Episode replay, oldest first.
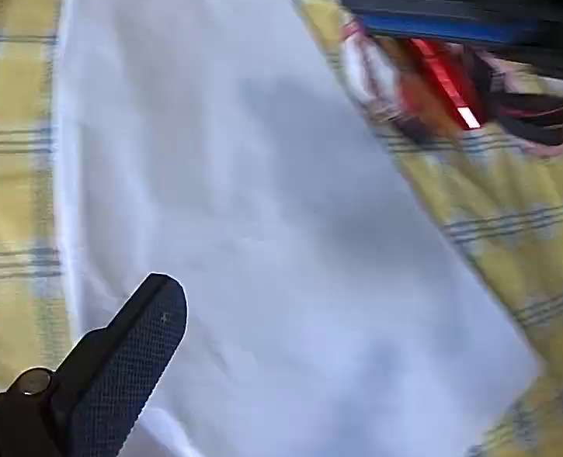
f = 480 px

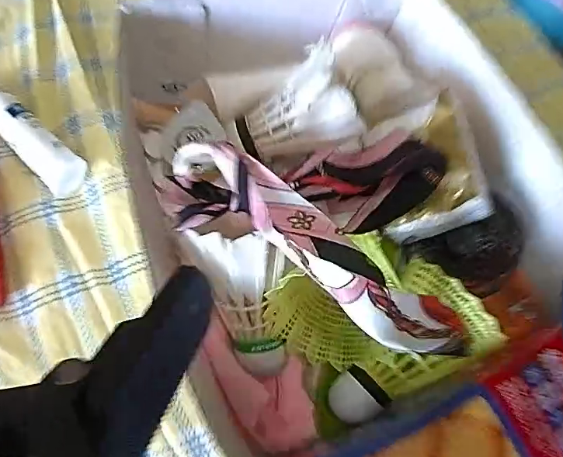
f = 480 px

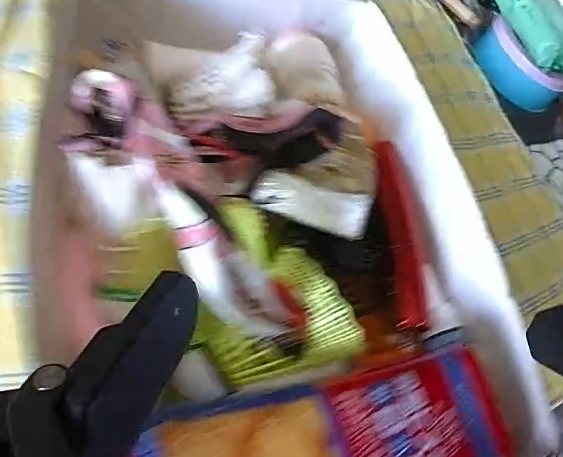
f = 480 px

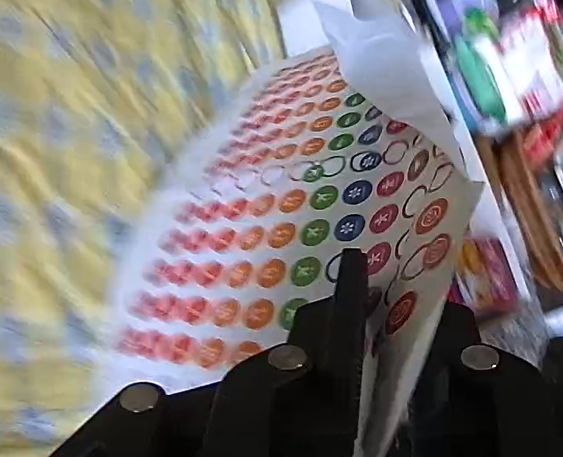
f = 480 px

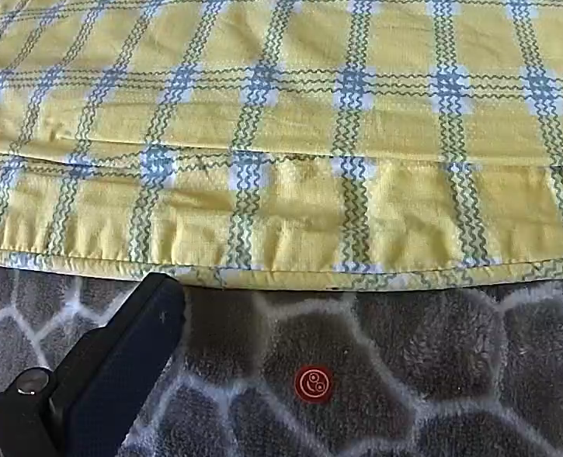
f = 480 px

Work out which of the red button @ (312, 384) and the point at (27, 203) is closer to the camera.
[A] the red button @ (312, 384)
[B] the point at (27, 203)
A
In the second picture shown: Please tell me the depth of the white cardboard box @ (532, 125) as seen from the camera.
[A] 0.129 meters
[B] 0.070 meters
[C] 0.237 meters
C
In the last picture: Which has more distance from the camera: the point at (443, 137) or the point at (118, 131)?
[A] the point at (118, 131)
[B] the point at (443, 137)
A
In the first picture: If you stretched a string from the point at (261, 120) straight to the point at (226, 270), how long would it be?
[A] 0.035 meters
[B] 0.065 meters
B
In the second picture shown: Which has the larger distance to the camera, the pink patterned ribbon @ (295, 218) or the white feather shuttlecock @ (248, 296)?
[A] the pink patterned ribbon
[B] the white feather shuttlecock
B
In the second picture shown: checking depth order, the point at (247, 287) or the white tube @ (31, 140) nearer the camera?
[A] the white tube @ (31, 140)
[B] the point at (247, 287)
B
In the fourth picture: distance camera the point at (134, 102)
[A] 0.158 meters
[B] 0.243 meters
B
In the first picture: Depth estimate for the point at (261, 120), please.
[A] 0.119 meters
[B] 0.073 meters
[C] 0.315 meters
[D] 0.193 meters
D
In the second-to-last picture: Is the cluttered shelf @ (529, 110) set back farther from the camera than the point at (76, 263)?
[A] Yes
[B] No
A
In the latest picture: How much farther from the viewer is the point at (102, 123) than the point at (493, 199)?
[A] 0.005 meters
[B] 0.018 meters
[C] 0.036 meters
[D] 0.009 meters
C
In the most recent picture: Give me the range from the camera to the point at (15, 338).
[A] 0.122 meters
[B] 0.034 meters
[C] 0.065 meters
A
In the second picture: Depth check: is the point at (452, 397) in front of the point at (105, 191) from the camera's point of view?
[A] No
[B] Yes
B
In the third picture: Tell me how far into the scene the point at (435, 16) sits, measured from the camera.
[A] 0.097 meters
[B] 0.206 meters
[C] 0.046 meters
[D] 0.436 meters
D
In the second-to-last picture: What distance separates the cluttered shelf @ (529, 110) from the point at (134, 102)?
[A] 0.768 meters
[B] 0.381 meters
A
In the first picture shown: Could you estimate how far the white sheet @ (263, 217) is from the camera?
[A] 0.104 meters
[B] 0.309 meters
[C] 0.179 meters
C
